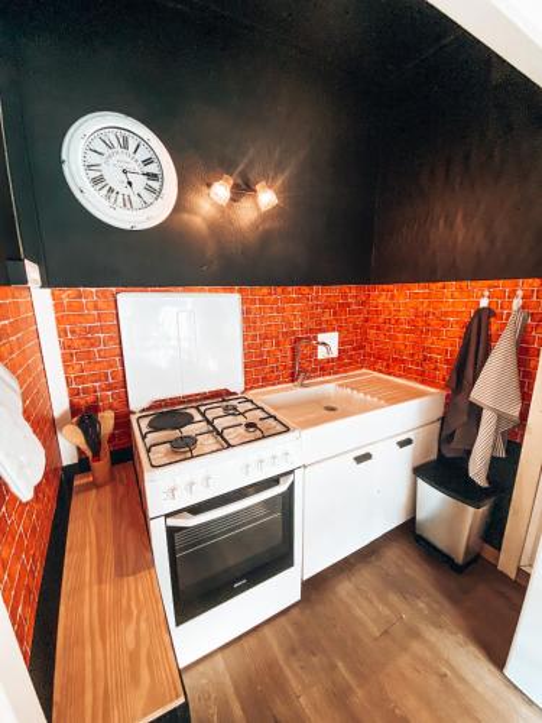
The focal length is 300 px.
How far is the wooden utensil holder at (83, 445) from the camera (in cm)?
132.0
